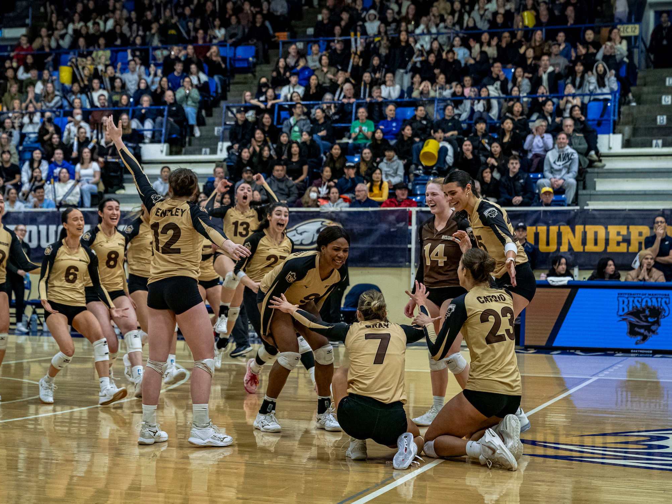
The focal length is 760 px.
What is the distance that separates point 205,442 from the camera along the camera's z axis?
5.80 metres

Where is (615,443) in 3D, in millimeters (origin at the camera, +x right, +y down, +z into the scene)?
(2209, 1520, 6096)

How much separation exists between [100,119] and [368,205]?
8131 millimetres

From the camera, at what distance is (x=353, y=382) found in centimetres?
544

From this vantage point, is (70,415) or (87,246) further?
(87,246)

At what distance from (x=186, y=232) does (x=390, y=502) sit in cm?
262

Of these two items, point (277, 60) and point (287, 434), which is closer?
point (287, 434)

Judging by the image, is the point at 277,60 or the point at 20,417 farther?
the point at 277,60

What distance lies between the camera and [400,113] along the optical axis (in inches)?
693

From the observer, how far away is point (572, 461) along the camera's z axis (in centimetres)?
554

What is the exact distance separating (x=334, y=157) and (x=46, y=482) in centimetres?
1172

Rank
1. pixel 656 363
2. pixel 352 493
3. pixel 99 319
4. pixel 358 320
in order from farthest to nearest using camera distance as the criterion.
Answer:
1. pixel 656 363
2. pixel 99 319
3. pixel 358 320
4. pixel 352 493

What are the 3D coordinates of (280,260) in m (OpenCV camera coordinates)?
(-0.68, 0.10, 9.16)

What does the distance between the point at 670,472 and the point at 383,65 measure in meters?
14.5

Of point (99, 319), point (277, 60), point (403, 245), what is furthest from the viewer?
point (277, 60)

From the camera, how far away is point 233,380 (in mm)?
9432

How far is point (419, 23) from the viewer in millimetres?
19959

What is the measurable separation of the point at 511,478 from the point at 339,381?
152 centimetres

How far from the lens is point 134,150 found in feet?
59.7

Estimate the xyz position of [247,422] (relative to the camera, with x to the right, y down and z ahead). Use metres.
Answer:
(-0.81, 1.55, 6.88)

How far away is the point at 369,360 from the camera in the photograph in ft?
17.7

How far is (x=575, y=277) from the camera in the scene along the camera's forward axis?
13420mm

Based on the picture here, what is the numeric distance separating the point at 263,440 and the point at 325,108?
498 inches
